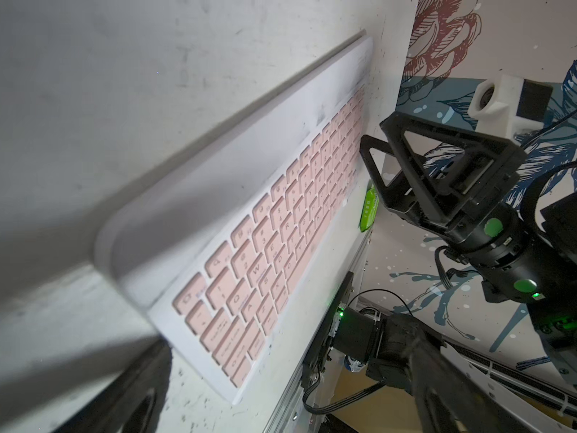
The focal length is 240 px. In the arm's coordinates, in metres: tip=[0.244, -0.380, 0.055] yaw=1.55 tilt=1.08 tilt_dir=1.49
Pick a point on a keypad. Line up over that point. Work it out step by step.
Keypad: pixel (273, 232)
Going straight down, the gripper lands at: (209, 306)
Error right in the picture ≈ 0.053 m
Error up in the picture ≈ 0.008 m
Picture right, in the arm's axes = (cos(yaw), sin(yaw)) = (cos(1.55), sin(1.55)) = (0.021, 1.000)
Picture up, in the arm's axes = (-sin(yaw), cos(yaw)) = (-1.000, 0.021)
Move = error right × picture right + error up × picture up = 0.053 × (0.021, 1.000) + 0.008 × (-1.000, 0.021) = (-0.007, 0.053) m
Target = tip + move = (0.244, -0.380) + (-0.007, 0.053) = (0.237, -0.327) m
Distance to move = √((-0.007)² + 0.053²) = 0.053 m
Lined up before the move (within 0.02 m)? 0.053 ≥ 0.02, so no
